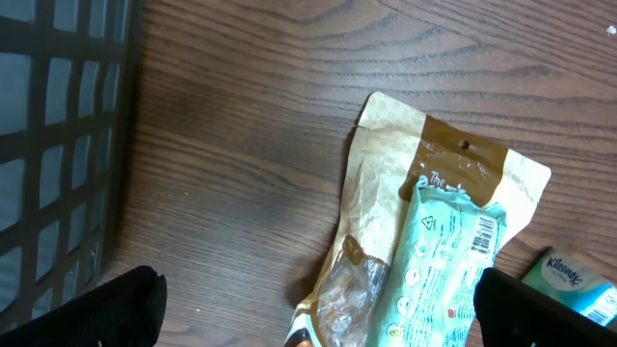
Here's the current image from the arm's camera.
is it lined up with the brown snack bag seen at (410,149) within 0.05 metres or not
nope
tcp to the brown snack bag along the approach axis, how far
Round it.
0.13 metres
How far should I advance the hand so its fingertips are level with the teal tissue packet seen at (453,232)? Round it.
0.10 metres
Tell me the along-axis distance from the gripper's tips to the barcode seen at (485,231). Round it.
0.10 metres
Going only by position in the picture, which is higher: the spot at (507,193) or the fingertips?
the spot at (507,193)
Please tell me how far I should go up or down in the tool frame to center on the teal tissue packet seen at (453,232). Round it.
down 0.05 metres
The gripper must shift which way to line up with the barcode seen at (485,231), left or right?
right
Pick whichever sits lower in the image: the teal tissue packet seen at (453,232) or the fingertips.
the fingertips
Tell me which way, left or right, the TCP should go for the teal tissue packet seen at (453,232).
right
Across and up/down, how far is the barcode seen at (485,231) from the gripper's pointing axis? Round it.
right 0.12 metres / down 0.06 metres
